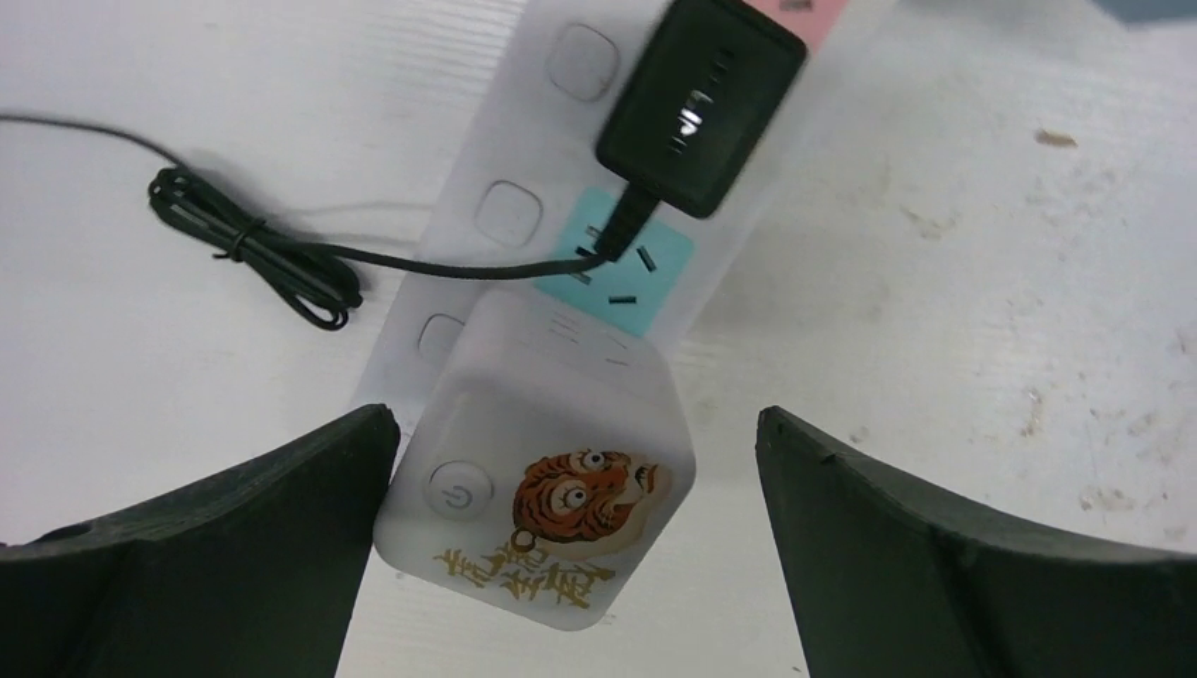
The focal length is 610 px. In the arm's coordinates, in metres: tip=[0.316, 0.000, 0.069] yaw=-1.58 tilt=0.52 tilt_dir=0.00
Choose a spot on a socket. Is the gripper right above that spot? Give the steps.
Socket: pixel (544, 468)
Spot straight below the gripper: (574, 416)
Offset right in the picture ≈ -0.005 m
Offset up in the picture ≈ 0.003 m
Picture right, in the arm's axes = (cos(yaw), sin(yaw)) = (cos(-1.58), sin(-1.58)) = (-0.009, -1.000)
Picture up, in the arm's axes = (-sin(yaw), cos(yaw)) = (1.000, -0.009)
Move = offset right × picture right + offset up × picture up = -0.005 × (-0.009, -1.000) + 0.003 × (1.000, -0.009) = (0.003, 0.005) m
Target = tip + move = (0.316, 0.000) + (0.003, 0.005) = (0.319, 0.005) m
Distance to move = √(0.003² + 0.005²) = 0.006 m
Lined up (within 0.02 m)? 0.006 < 0.02, so yes
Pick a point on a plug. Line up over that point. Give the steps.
Plug: pixel (699, 100)
Spot straight below the gripper: (574, 416)
Offset right in the picture ≈ 0.032 m
Offset up in the picture ≈ 0.073 m
Picture right, in the arm's axes = (cos(yaw), sin(yaw)) = (cos(-1.58), sin(-1.58)) = (-0.009, -1.000)
Picture up, in the arm's axes = (-sin(yaw), cos(yaw)) = (1.000, -0.009)
Move = offset right × picture right + offset up × picture up = 0.032 × (-0.009, -1.000) + 0.073 × (1.000, -0.009) = (0.073, -0.033) m
Target = tip + move = (0.316, 0.000) + (0.073, -0.033) = (0.389, -0.033) m
Distance to move = √(0.073² + (-0.033)²) = 0.080 m
Already lined up (within 0.02 m)? 0.080 ≥ 0.02, so no
